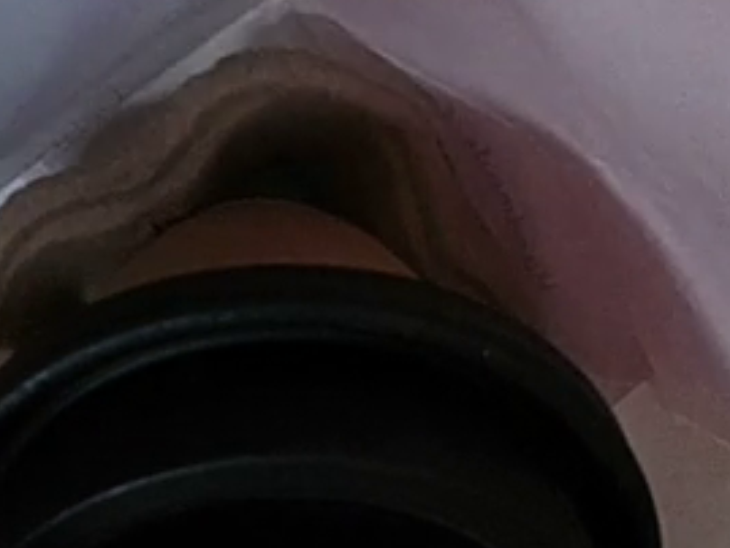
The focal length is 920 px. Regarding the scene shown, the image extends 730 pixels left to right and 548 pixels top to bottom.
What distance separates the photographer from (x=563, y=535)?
8.6 cm

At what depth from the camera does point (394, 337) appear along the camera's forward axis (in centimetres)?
8.9

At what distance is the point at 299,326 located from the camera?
3.45 inches

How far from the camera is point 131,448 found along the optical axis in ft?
0.265

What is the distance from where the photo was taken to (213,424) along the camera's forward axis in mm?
82

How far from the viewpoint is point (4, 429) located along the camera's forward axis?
8.8cm

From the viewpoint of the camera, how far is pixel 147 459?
0.079m

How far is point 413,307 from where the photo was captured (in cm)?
9.0
